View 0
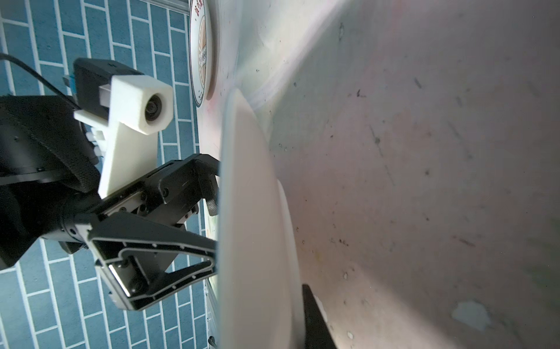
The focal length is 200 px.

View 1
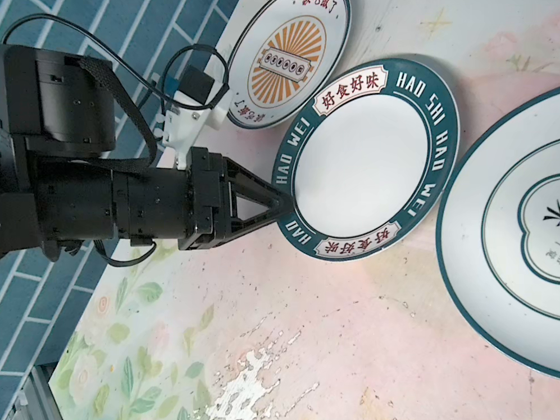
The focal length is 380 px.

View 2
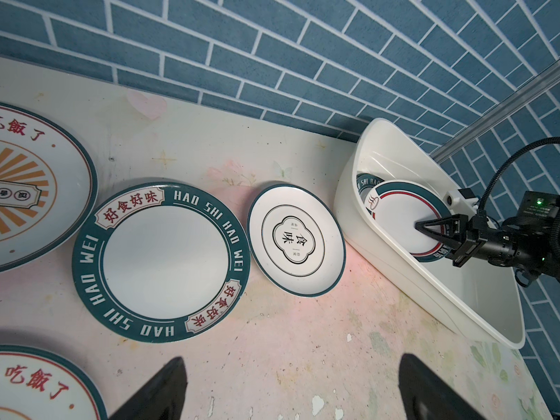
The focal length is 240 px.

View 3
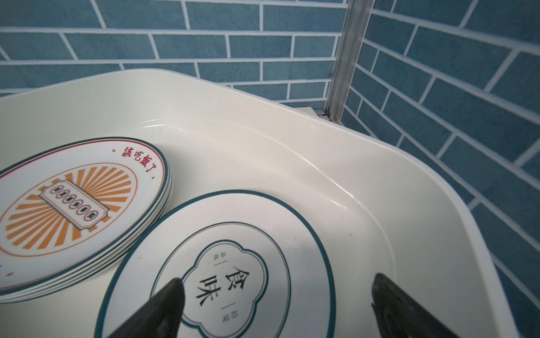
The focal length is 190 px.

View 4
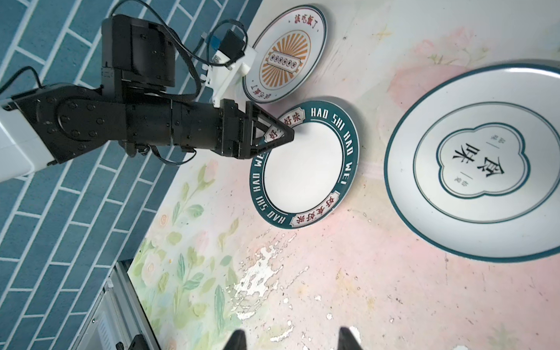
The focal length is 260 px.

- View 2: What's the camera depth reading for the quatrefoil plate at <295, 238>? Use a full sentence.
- In camera coordinates, the quatrefoil plate at <295, 238> has a depth of 15in.
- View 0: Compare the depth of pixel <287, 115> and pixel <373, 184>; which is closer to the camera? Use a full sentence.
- In the depth comparison of pixel <287, 115> and pixel <373, 184>, the closer one is pixel <373, 184>.
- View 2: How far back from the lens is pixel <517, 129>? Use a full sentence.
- By my estimate, pixel <517, 129> is 24in from the camera.
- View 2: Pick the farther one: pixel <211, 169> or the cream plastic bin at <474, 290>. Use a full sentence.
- Checking pixel <211, 169> against the cream plastic bin at <474, 290>, the farther from the camera turns out to be the cream plastic bin at <474, 290>.
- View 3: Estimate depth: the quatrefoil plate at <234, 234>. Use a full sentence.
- Along the camera's viewing axis, the quatrefoil plate at <234, 234> is 8in out.
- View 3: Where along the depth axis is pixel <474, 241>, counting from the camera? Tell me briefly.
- The depth of pixel <474, 241> is 5in.
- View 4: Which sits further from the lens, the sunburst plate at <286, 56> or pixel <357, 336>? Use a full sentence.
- As for pixel <357, 336> and the sunburst plate at <286, 56>, the farther away is the sunburst plate at <286, 56>.
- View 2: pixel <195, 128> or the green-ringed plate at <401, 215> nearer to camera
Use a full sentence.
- Between pixel <195, 128> and the green-ringed plate at <401, 215>, the one closer to the camera is pixel <195, 128>.
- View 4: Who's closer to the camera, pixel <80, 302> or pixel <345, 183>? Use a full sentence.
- Comparing how far pixel <80, 302> and pixel <345, 183> are from the camera, the nearer is pixel <345, 183>.
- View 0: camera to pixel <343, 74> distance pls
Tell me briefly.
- Pixel <343, 74> is at a depth of 4in.
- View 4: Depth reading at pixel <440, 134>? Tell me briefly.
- Along the camera's viewing axis, pixel <440, 134> is 11in out.
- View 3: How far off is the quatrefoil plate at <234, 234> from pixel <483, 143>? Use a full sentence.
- The estimated distance from the quatrefoil plate at <234, 234> to pixel <483, 143> is 11in.
